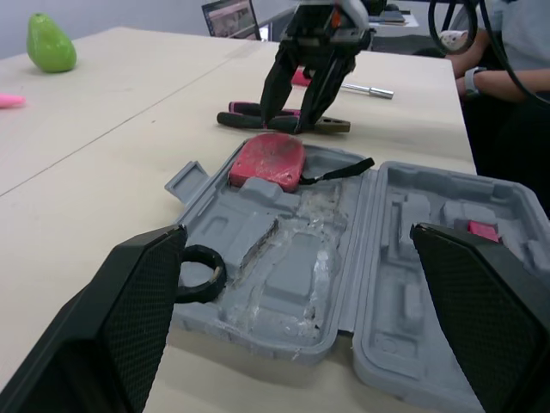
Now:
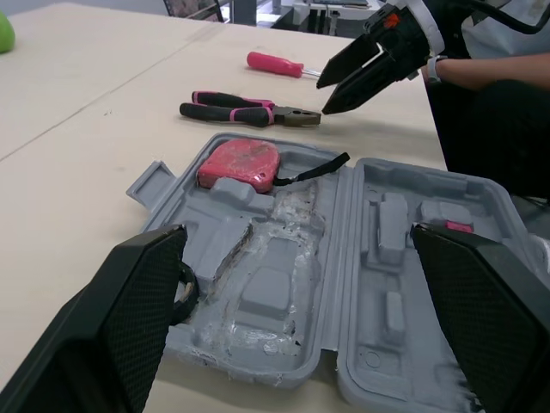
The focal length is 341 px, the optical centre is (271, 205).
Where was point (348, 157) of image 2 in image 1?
[373, 163]
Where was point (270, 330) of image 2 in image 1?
[291, 314]
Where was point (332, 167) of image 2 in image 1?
[356, 170]
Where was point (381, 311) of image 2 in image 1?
[398, 302]
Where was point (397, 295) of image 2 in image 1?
[416, 288]
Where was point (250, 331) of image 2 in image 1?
[273, 314]
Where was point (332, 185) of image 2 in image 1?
[356, 186]
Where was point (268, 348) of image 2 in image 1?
[289, 329]
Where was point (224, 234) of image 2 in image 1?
[252, 227]
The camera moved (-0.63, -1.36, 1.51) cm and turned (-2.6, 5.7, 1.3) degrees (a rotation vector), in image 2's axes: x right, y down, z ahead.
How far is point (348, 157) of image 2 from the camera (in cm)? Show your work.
In image 1: (373, 163)
Lens distortion: small
Corrected for the turn = (373, 163) rotated by (2.6, -5.7, -1.3) degrees = (336, 147)
Parallax in x = 336 − 348 = -12 px
Pixels from centre = 336 − 271 = 65 px
Depth = (focal length × move right − pixels from centre × move ahead) / parallax = (341 × (-0.63) − 65 × 1.51) / (-12) = (-214.83 − 98.15) / (-12) = -312.98 / (-12) = 26.1 cm
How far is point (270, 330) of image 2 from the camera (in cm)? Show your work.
In image 1: (291, 314)
Lens distortion: small
Corrected for the turn = (291, 314) rotated by (2.6, -5.7, -1.3) degrees = (259, 297)
Parallax in y = 297 − 330 = -33 px
Pixels from centre = 297 − 205 = 92 px
Depth = (focal length × move down − pixels from centre × move ahead) / parallax = (341 × (-1.36) − 92 × 1.51) / (-33) = (-463.76 − 138.92) / (-33) = -602.68 / (-33) = 18.3 cm
